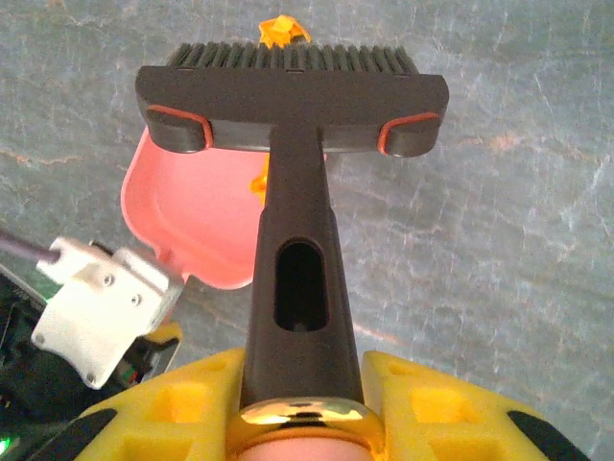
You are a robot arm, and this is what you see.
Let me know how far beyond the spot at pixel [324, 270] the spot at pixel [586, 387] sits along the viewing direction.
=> The gap is 177 mm.
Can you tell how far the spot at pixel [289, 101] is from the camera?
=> Somewhere near 155 mm.
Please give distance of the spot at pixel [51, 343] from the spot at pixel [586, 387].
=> Close to 356 mm.
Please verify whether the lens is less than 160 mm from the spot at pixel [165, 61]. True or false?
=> false
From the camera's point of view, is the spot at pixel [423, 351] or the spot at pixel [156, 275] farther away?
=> That's the spot at pixel [423, 351].
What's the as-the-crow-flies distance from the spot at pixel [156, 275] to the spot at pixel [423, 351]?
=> The distance is about 208 mm.
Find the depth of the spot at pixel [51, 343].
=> 212 mm from the camera.
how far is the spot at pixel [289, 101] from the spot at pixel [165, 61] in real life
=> Around 201 mm, point to point.
